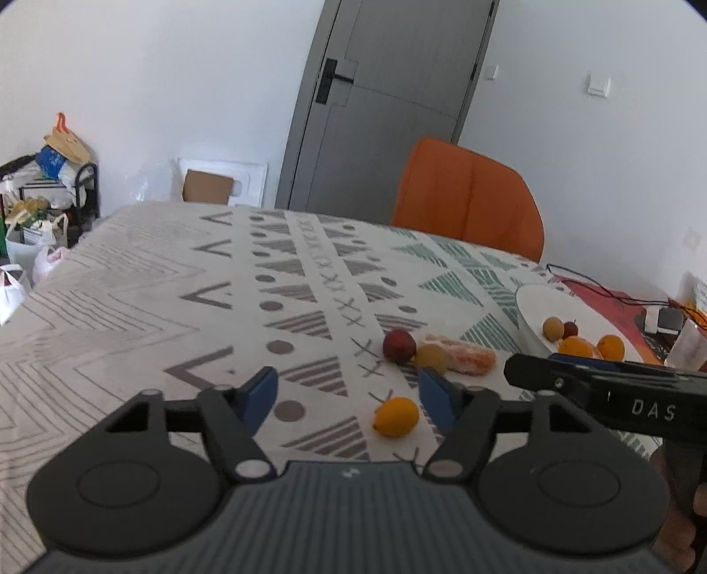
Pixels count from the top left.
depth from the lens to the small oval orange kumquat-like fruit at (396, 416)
~0.177 m
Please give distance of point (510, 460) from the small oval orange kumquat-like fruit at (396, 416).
~0.124 m
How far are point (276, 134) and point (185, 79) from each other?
~0.540 m
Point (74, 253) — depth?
~0.235 m
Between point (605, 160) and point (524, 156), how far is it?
~0.413 m
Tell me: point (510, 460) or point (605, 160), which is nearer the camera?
Point (510, 460)
